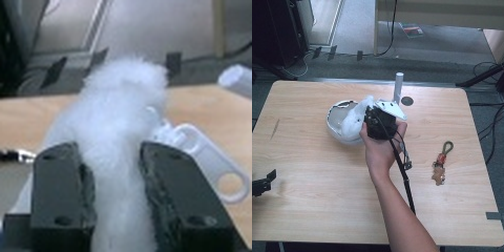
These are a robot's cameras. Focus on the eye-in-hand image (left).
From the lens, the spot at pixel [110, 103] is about twelve centimetres away.
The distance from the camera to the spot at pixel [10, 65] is one hundred fifty-five centimetres.
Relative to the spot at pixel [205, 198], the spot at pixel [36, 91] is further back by one hundred fifty-one centimetres.
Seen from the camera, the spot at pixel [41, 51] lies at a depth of one hundred seventy-nine centimetres.
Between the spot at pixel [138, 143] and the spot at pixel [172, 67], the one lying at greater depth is the spot at pixel [172, 67].
